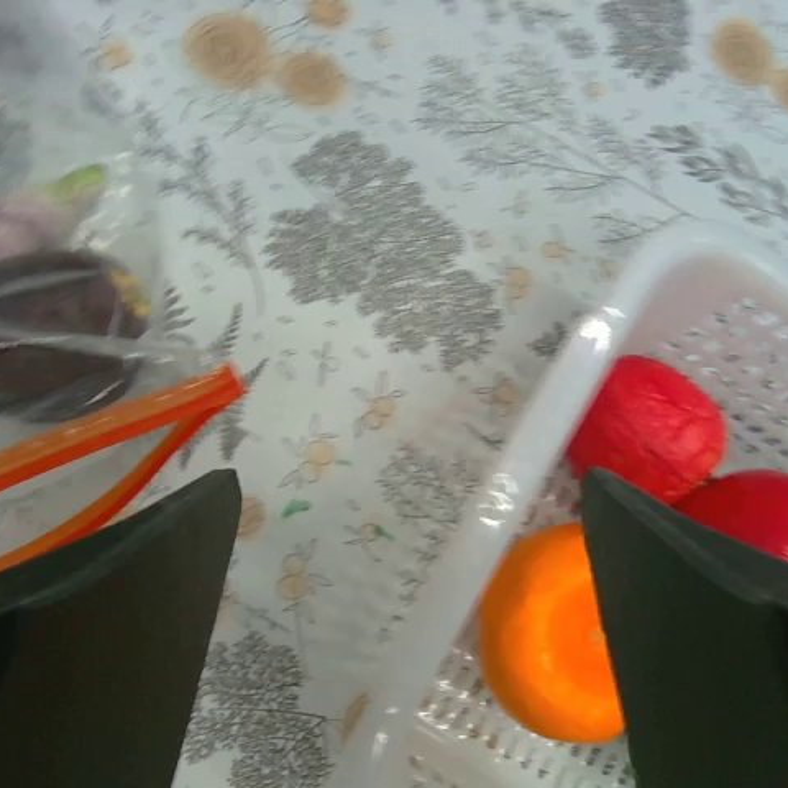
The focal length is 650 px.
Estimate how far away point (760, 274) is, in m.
0.23
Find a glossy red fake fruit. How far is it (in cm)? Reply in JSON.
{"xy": [769, 509], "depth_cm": 24.3}
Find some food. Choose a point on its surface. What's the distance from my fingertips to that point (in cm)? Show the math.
Where the fingertips would meet: pixel (408, 484), depth ≈ 14.9 cm
Food: pixel (542, 649), depth ≈ 24.2 cm
Ahead = object depth − fingertip depth = 24.2 − 14.9 = 9.3 cm
Right of the fingertips ≈ 5.0 cm
Down from the fingertips ≈ 7.4 cm
Straight-line distance = √(ahead² + right² + down²) = √(9.3² + 5.0² + 7.4²) = 12.9 cm
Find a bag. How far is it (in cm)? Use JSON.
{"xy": [36, 365], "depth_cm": 25.4}
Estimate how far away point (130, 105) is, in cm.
29.5
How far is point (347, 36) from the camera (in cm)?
32.1
